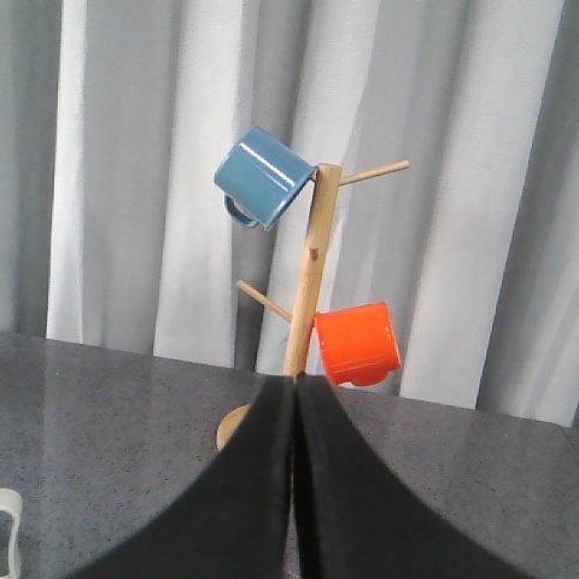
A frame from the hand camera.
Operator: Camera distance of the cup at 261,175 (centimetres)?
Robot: 50 cm
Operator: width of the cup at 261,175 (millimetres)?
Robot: 68 mm
